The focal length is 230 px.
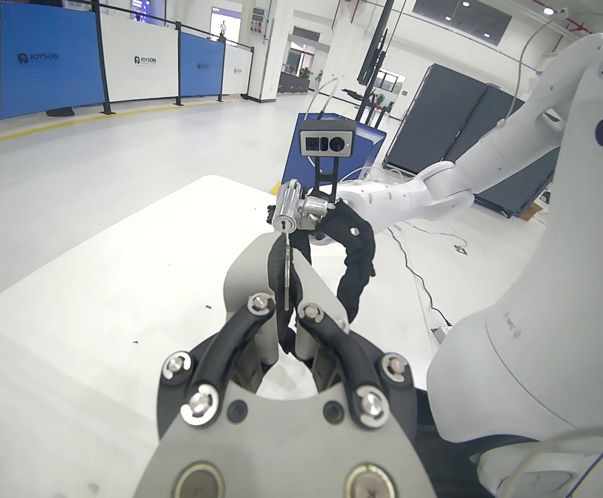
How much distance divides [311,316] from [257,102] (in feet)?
21.210

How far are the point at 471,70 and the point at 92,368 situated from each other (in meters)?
7.357

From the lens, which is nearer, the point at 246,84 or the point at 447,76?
the point at 447,76

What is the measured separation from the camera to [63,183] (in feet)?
4.999

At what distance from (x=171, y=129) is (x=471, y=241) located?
394.4cm

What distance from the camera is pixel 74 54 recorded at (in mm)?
2097

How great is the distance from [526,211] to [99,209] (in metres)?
6.021

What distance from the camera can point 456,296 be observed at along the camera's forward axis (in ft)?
5.516

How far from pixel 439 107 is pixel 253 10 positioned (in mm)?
4219

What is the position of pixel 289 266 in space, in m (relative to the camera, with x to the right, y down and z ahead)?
(0.001, 0.008, 0.121)

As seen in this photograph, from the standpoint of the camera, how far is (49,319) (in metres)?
0.319

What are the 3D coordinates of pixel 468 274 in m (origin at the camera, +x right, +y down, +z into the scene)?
(1.622, 0.199, 1.972)

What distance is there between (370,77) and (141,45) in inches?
122.28

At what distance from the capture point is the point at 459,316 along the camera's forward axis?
151.7cm

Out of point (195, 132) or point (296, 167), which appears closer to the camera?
point (296, 167)

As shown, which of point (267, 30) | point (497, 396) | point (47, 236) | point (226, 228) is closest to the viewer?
point (497, 396)

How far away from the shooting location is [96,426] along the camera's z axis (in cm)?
21.8

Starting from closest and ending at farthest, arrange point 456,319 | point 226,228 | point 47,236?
1. point 226,228
2. point 47,236
3. point 456,319

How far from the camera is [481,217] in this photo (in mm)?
3300

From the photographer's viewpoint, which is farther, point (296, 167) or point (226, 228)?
point (296, 167)

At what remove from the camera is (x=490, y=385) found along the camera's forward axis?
0.278m

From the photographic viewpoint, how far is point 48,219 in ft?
4.097

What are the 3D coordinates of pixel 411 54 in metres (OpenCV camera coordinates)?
(2.785, -4.479, 4.776)
